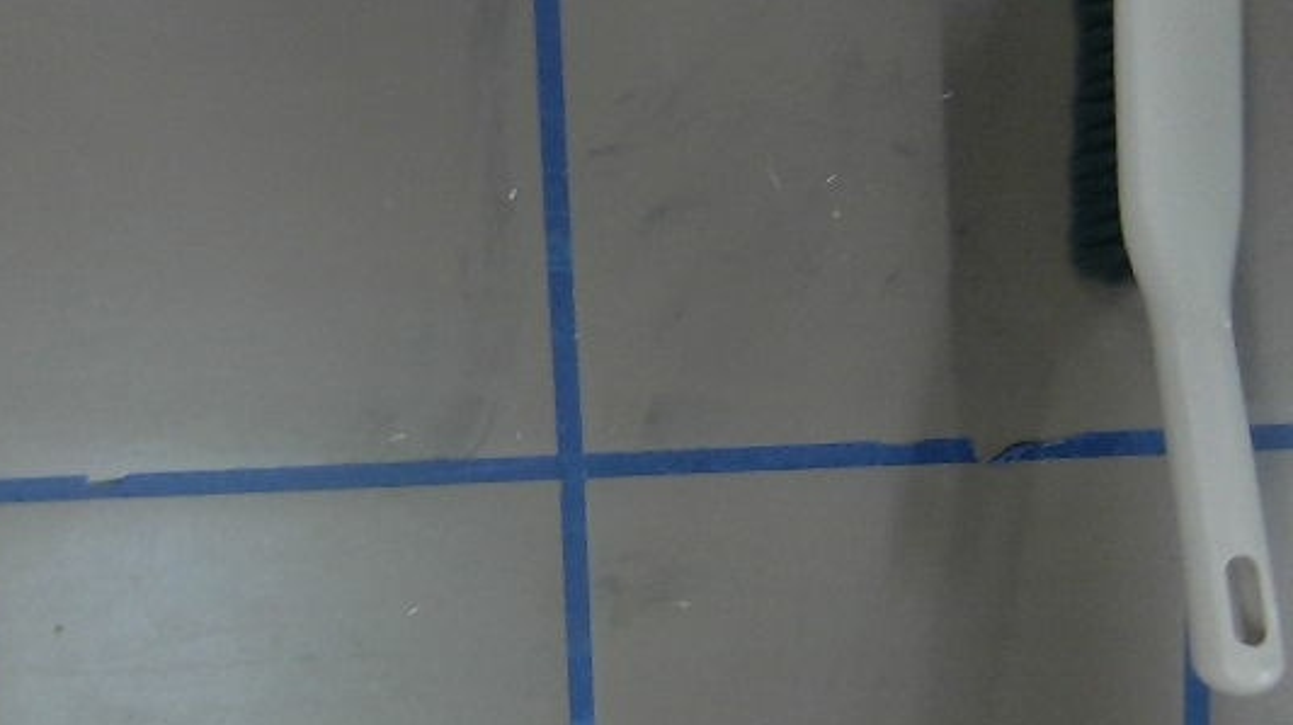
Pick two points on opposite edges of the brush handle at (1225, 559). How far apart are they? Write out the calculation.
Real span: about 12.1 cm
Edge pixels: (1194, 313), (1242, 693)
Apparent span = sqrt((1242 - 1194)^2 + (693 - 313)^2) = 383 px
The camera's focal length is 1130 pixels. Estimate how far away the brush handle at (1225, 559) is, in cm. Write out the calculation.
Depth = focal length * real span / apparent span = 1130 * 12.1 / 383 = 35.7 cm
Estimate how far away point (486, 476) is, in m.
0.438
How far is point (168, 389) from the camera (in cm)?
43.8
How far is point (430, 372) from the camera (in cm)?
43.4
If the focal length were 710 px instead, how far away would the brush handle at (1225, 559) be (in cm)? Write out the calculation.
Depth = focal length * real span / apparent span = 710 * 12.1 / 383 = 22.4 cm
